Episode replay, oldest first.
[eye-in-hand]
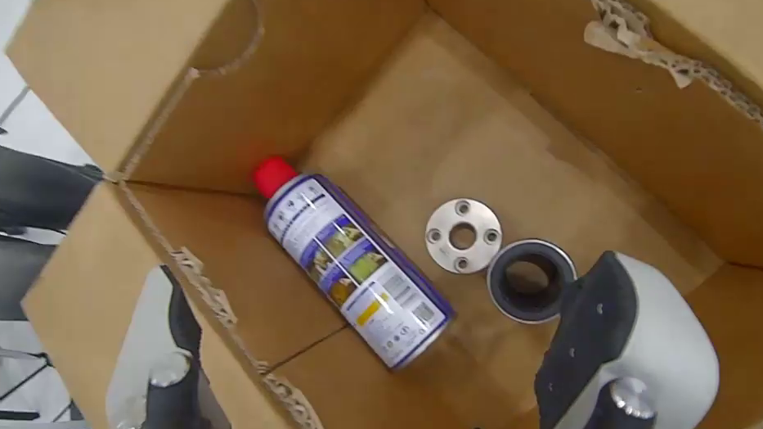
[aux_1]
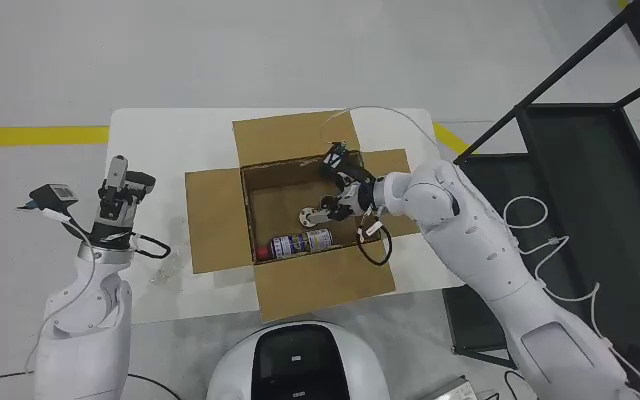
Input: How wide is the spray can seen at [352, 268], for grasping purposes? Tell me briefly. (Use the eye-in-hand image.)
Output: Approximately 6.0 centimeters.
